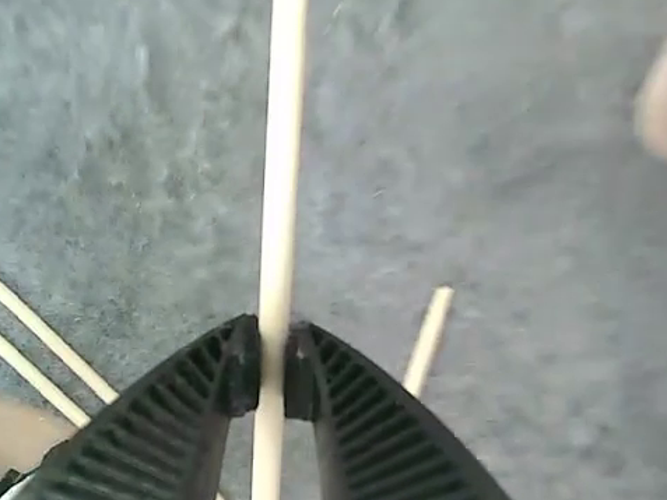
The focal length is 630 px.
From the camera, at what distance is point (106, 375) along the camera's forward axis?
26.1cm

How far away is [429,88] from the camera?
0.231m

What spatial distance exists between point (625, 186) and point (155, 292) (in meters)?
0.184

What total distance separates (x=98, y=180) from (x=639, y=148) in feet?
0.669

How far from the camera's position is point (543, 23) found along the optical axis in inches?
8.81

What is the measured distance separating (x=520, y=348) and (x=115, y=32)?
196 millimetres

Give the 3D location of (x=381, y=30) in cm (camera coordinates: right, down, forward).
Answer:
(1.7, -8.0, 22.8)

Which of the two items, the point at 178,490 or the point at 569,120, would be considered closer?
the point at 178,490

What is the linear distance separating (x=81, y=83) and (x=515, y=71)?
16.2cm

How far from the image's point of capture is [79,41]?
237mm

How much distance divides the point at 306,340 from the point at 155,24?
0.158 meters

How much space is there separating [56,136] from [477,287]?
0.174 metres

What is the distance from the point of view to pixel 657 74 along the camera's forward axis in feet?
0.734

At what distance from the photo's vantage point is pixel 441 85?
0.231 metres

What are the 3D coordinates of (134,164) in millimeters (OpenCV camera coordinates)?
(-77, -34, 244)

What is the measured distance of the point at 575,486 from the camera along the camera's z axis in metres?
0.255

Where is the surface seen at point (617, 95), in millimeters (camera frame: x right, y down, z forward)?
(101, -55, 227)

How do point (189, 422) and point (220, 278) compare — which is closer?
point (189, 422)

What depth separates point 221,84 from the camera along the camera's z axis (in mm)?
236

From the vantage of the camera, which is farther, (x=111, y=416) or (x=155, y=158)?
(x=155, y=158)

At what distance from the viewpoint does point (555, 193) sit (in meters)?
0.235
